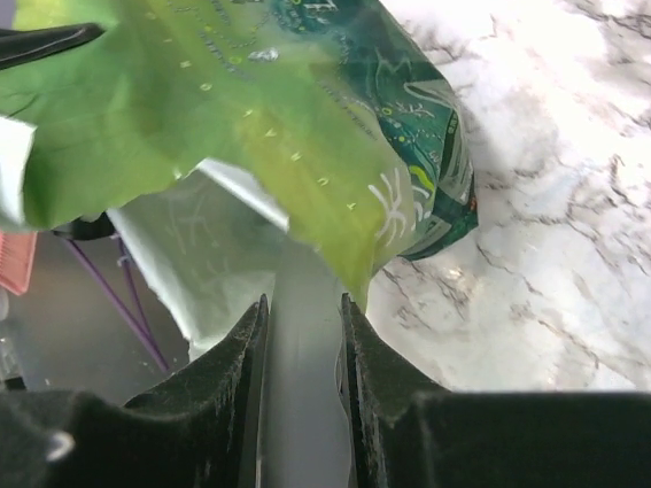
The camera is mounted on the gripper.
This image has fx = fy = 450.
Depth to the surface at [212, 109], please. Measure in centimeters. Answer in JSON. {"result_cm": 15.3}
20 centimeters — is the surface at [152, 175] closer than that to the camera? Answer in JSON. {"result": true}
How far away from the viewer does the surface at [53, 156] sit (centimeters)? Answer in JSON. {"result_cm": 12.7}
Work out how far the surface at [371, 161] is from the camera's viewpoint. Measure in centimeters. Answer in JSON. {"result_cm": 17.4}
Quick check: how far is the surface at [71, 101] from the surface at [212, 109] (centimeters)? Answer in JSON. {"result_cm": 4.2}
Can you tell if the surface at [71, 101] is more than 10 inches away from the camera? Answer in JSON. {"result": false}
